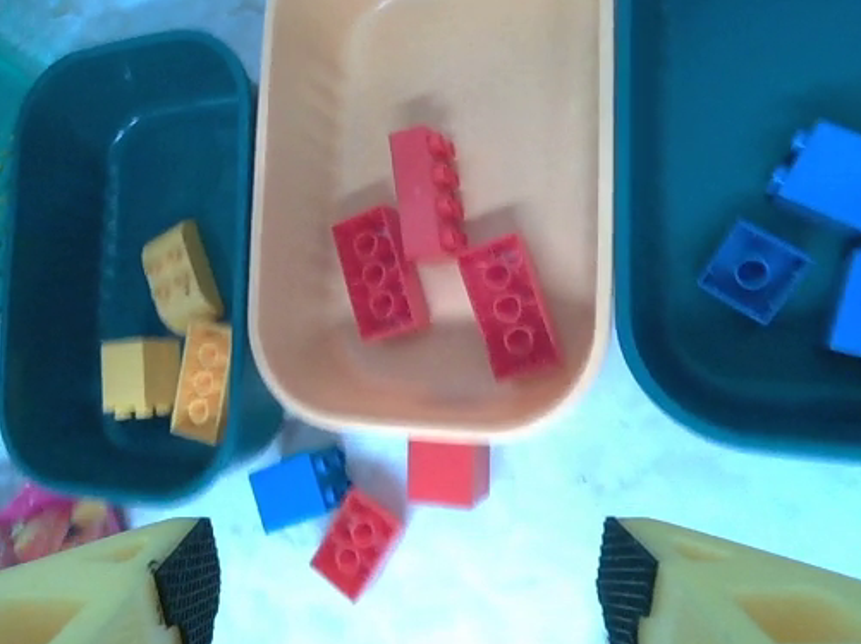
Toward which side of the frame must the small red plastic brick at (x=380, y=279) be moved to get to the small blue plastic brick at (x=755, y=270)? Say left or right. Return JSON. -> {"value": "right"}
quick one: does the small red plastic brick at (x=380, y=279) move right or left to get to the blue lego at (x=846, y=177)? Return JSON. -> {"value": "right"}
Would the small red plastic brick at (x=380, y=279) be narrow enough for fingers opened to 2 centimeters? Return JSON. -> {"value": false}
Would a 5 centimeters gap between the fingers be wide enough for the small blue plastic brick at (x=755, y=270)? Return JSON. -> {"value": true}
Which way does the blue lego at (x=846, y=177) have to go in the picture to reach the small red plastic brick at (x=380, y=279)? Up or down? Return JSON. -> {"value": "down"}
